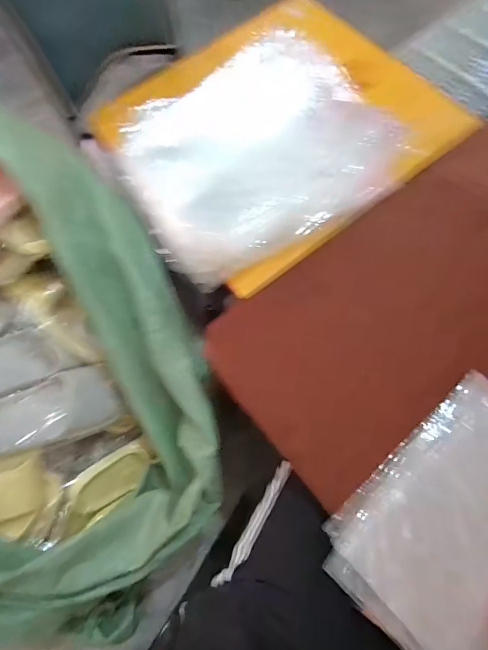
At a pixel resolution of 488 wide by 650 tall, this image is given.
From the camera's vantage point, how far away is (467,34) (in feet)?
2.682

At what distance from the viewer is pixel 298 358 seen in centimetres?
61.9

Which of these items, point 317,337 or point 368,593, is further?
point 317,337

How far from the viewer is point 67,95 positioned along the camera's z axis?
2.455 feet

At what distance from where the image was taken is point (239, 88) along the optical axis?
0.705 m

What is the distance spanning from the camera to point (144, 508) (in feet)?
1.959

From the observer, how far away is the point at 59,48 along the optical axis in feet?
2.242

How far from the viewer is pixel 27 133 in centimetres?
54.8

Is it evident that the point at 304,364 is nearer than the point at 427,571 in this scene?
No

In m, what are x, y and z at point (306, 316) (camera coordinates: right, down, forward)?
(0.104, -0.015, 0.623)

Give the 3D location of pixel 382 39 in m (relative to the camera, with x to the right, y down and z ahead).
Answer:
(0.508, -1.052, 1.362)

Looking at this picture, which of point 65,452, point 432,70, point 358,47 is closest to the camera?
point 65,452

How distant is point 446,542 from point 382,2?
1.646 metres

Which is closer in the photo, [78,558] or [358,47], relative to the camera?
[78,558]

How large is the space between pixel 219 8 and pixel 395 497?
1.814 metres

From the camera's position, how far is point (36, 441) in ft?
2.003

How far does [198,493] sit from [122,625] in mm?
508

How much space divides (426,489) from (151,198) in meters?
0.580

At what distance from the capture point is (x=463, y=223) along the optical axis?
0.592m

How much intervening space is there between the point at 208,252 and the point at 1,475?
49.2 cm

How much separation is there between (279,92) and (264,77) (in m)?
0.038

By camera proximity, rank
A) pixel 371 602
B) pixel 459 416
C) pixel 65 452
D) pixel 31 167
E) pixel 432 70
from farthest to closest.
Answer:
pixel 432 70 → pixel 65 452 → pixel 31 167 → pixel 459 416 → pixel 371 602

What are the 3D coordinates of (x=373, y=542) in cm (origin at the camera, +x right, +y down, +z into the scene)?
(15.7, 26.4, 44.8)
